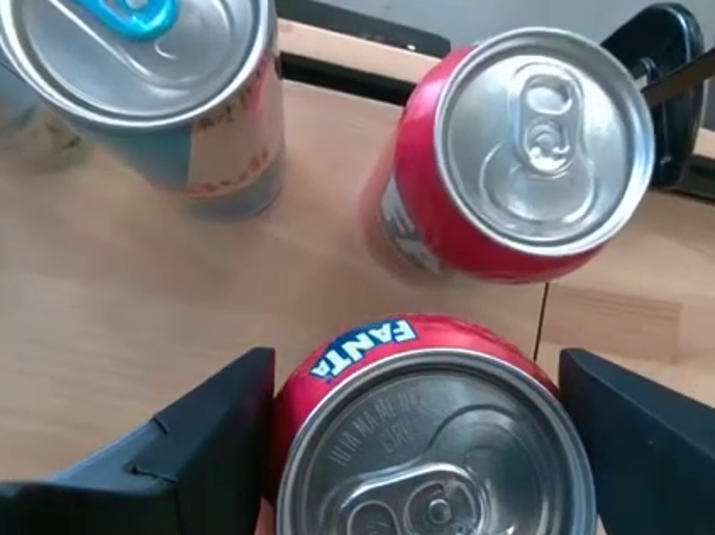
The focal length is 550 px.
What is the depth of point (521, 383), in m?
0.091
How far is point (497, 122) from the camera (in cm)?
13.4
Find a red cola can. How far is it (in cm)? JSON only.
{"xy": [507, 185], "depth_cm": 13.2}
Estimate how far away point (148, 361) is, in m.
0.236
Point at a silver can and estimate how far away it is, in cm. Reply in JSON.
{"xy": [141, 46], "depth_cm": 10.9}
